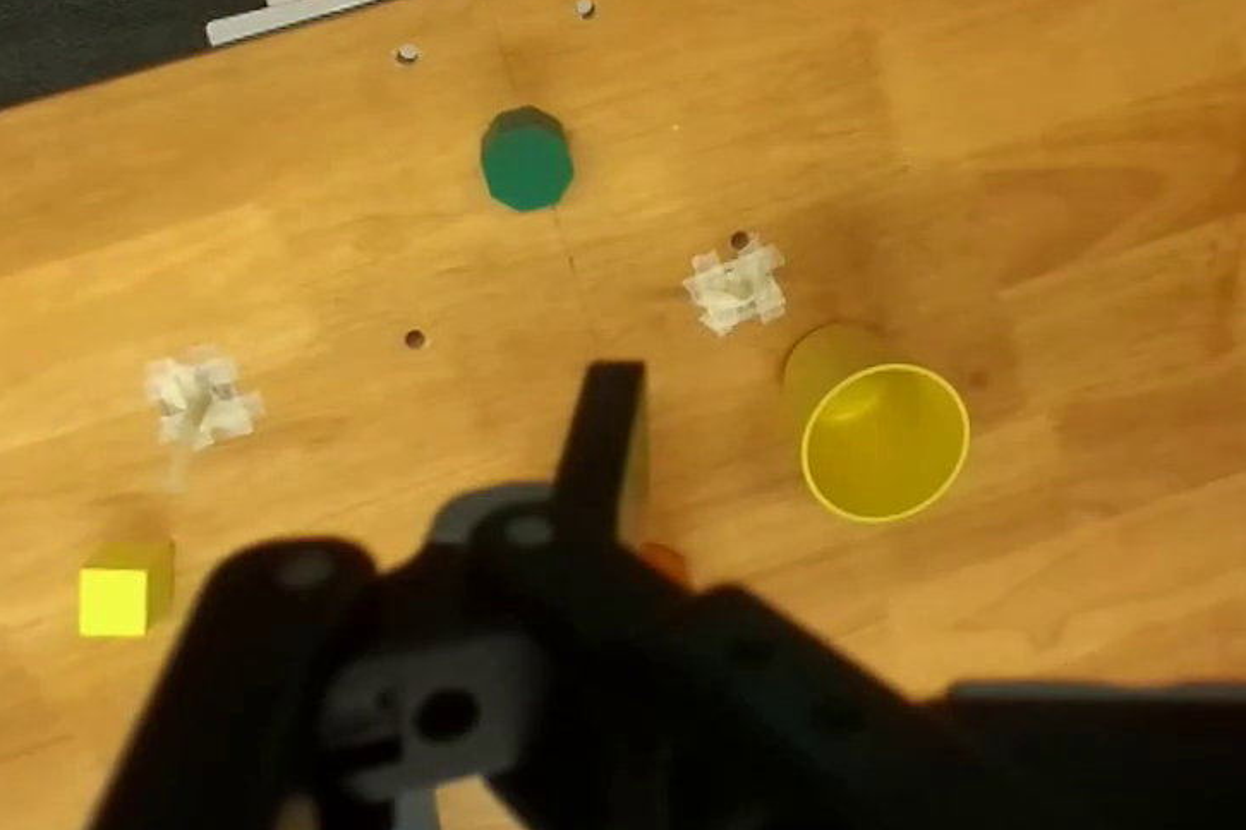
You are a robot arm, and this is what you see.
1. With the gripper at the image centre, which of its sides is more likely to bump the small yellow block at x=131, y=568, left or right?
left
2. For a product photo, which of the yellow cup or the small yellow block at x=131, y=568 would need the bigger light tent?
the yellow cup
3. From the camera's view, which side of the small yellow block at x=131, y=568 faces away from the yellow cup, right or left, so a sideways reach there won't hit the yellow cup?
left
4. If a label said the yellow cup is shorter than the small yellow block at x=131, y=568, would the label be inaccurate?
yes
